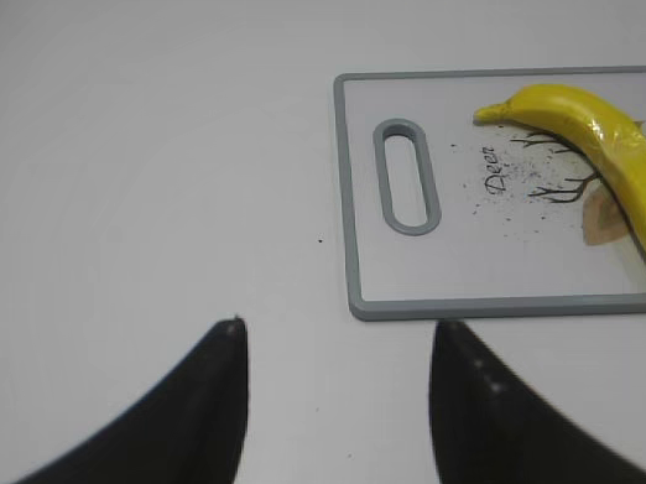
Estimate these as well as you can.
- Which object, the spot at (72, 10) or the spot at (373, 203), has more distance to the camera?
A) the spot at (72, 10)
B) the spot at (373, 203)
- A
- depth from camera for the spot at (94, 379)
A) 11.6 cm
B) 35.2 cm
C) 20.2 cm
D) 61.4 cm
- B
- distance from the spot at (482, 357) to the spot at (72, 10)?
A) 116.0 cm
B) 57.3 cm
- B
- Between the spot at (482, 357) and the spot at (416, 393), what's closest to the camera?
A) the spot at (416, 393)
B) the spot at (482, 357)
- B
